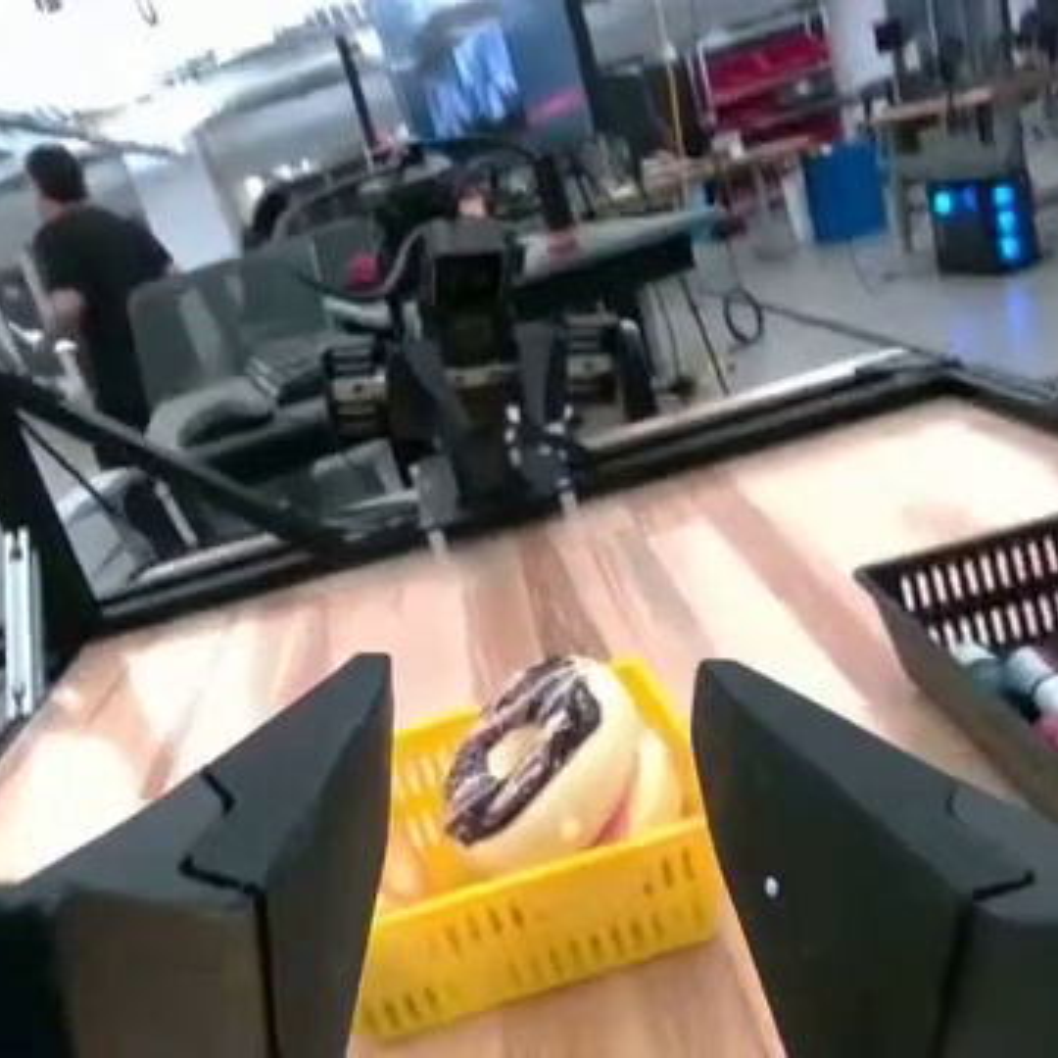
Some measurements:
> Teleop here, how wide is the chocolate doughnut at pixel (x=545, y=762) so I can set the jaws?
Somewhere near 7.5 centimetres.
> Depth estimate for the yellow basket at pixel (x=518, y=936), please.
The depth is 30.1 centimetres.
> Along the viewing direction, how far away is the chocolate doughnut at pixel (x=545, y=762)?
30.7 centimetres.
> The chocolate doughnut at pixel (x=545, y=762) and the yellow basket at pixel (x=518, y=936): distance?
Just about 5.5 centimetres.
